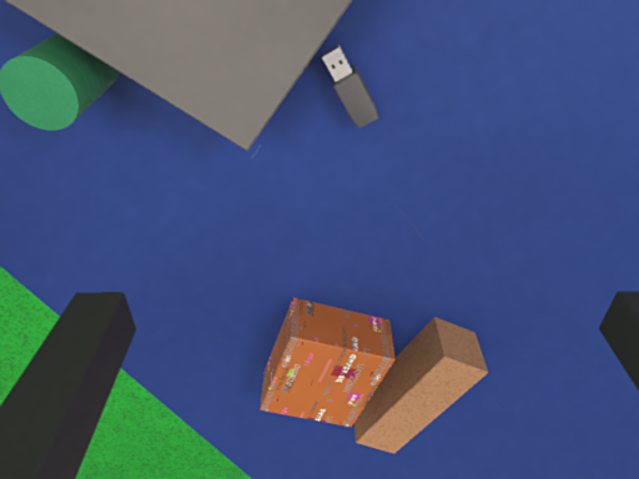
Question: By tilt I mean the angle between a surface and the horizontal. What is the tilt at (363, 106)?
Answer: 2°.

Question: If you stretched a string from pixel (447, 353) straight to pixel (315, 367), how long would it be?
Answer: 7.8 cm.

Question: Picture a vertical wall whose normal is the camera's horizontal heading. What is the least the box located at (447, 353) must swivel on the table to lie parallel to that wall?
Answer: 63°.

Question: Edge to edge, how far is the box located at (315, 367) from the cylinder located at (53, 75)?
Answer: 15.1 cm.

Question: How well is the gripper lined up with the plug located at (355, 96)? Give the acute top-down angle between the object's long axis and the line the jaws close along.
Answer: 60°.

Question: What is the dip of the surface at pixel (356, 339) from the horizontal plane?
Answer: 90°.

